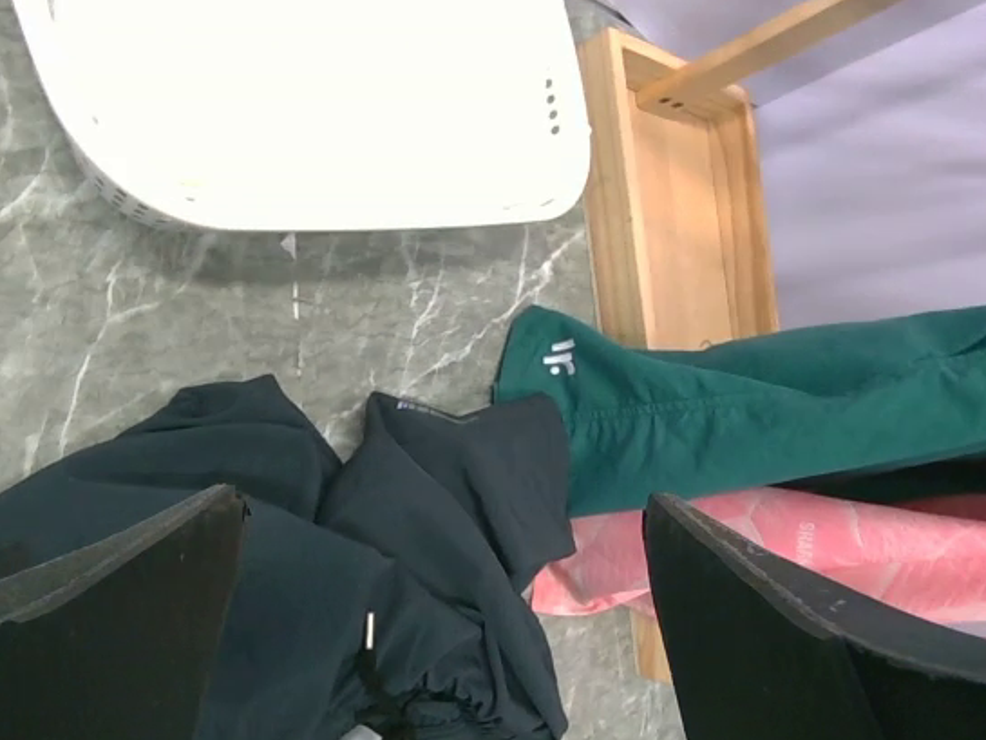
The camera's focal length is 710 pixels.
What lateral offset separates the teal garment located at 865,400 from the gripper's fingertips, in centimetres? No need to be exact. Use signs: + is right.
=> 21
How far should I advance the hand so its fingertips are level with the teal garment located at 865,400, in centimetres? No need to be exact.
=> 16
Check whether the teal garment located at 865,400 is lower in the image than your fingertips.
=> no
